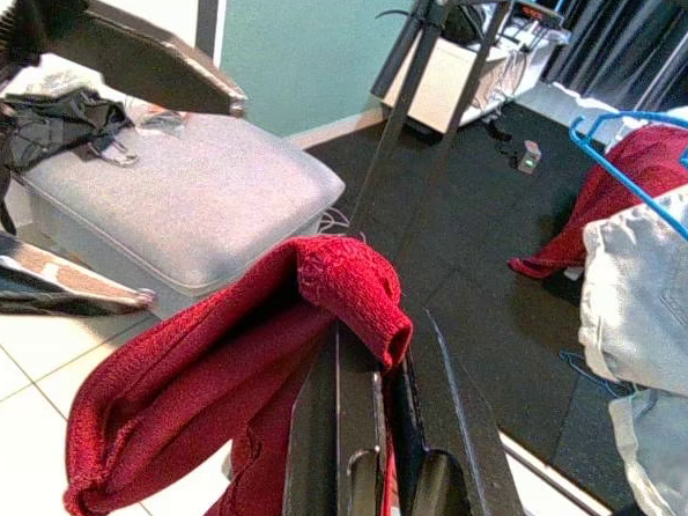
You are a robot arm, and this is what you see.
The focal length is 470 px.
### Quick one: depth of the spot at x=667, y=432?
45.1 centimetres.

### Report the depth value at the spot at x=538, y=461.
107.1 centimetres.

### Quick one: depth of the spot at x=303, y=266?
8.5 centimetres.

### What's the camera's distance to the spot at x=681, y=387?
43.5 centimetres.

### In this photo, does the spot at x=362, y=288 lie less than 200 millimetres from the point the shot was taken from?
Yes.

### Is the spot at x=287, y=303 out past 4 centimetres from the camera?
Yes.

